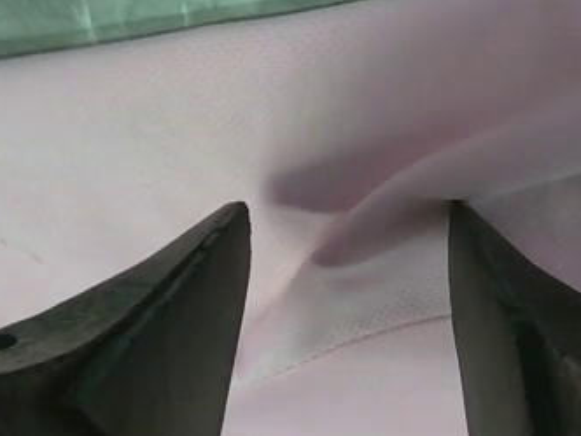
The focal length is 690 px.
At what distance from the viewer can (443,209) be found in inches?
5.80

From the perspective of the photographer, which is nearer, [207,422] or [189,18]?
[207,422]

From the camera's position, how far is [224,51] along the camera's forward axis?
0.15m

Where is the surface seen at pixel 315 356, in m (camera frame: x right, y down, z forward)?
(0.007, 0.035, 0.184)

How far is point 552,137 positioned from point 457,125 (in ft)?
0.06

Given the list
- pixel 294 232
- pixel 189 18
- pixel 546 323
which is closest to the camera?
pixel 546 323

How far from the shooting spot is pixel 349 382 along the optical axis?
0.19 metres

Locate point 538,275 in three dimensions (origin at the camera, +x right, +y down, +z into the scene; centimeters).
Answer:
(3.6, 0.8, 9.8)

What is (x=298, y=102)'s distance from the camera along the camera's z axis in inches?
5.88

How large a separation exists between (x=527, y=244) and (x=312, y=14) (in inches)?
2.63

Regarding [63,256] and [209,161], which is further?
[63,256]

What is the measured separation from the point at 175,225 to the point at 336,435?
7.4 cm

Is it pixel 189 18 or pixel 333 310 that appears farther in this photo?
pixel 333 310

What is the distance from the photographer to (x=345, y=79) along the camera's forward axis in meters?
0.14

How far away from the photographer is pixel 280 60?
0.477ft

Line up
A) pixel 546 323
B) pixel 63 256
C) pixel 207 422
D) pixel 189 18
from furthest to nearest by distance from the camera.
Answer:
pixel 63 256, pixel 189 18, pixel 207 422, pixel 546 323

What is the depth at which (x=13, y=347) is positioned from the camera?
0.258ft

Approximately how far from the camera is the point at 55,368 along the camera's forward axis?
0.221 feet

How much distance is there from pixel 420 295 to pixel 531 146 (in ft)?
0.16

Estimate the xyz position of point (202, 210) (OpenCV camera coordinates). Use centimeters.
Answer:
(-2.1, -0.2, 17.4)

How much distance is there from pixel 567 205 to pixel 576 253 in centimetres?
1.1

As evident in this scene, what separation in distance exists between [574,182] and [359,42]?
5.3 centimetres

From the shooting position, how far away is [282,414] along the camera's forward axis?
0.20 m
